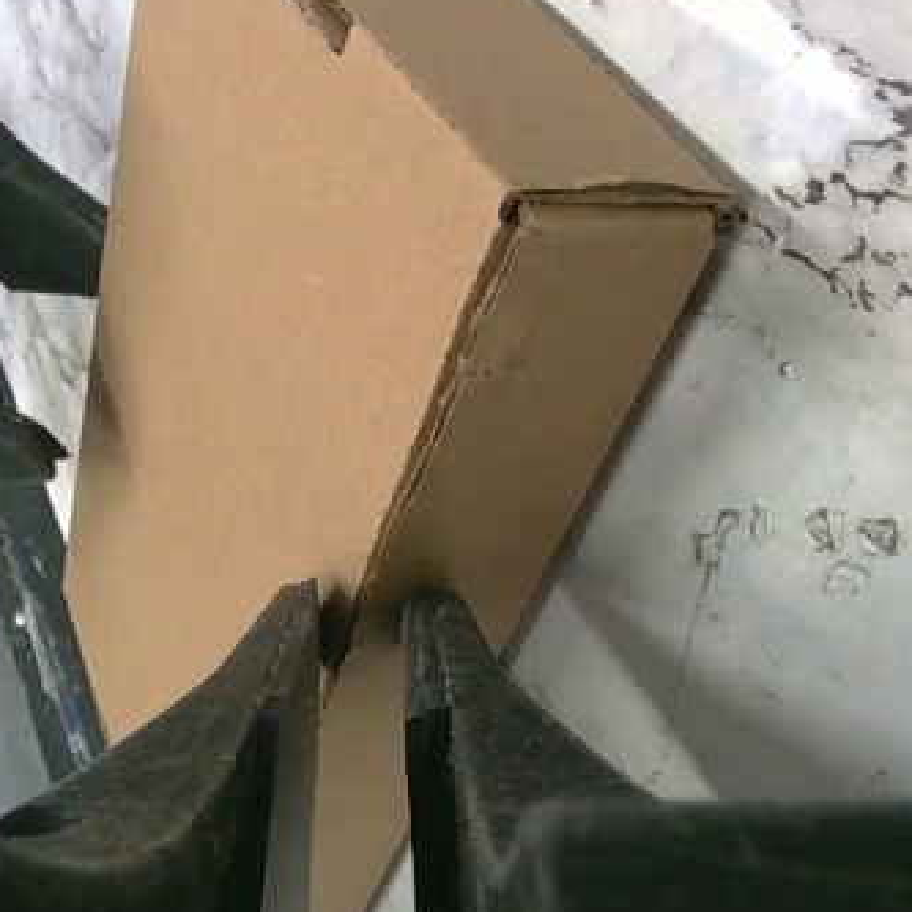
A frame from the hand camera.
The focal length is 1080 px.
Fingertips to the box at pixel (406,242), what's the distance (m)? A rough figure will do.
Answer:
approximately 0.05 m
